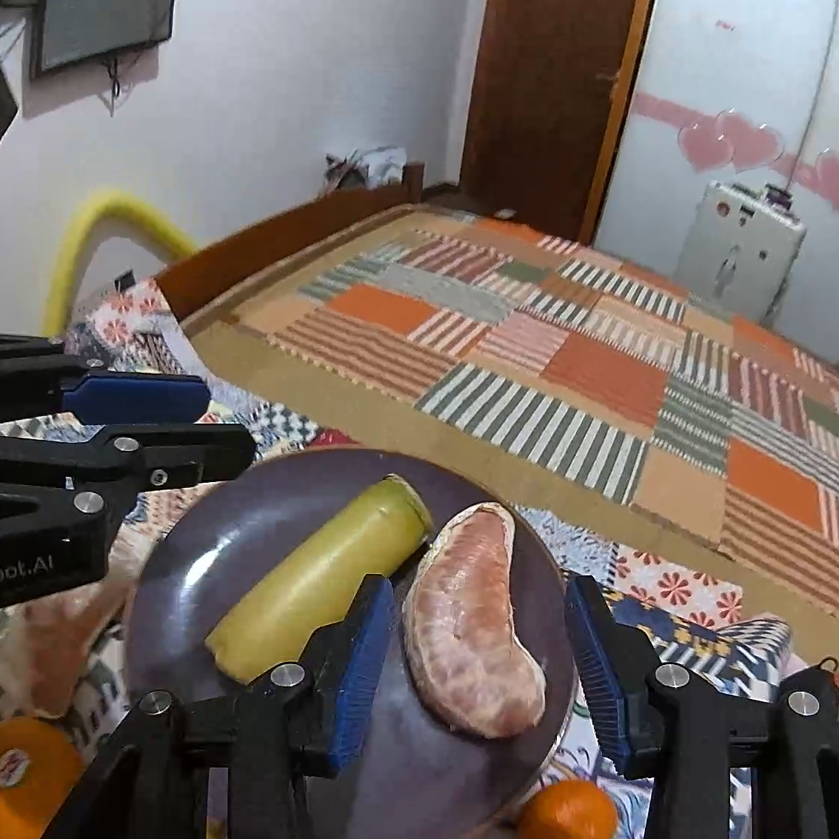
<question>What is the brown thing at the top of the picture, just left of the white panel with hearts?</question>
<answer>It is a brown door.</answer>
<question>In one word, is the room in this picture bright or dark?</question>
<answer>Bright</answer>
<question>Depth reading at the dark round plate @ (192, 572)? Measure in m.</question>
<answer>0.18 m</answer>
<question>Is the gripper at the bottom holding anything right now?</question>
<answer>No, its blue-padded fingers are open on either side of a peeled citrus segment and don't appear to be gripping it.</answer>
